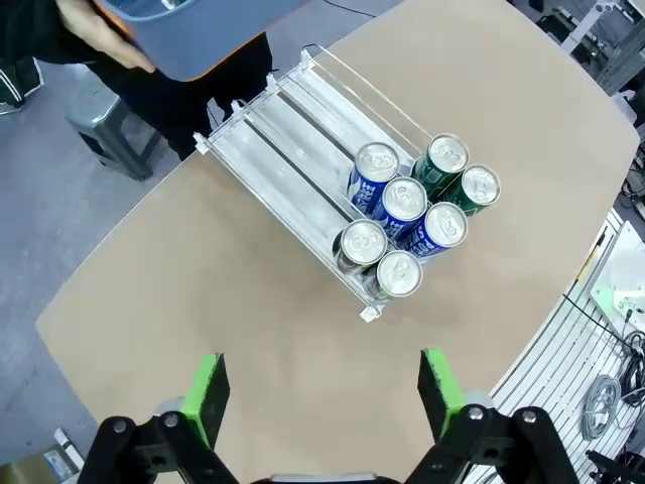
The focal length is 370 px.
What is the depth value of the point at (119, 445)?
It's roughly 3.2 inches from the lens.

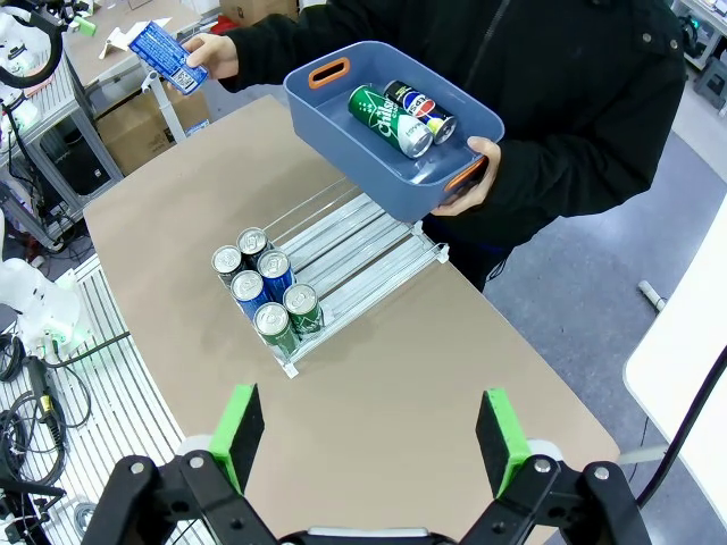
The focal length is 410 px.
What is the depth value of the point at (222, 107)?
It's roughly 88.7 inches from the lens.

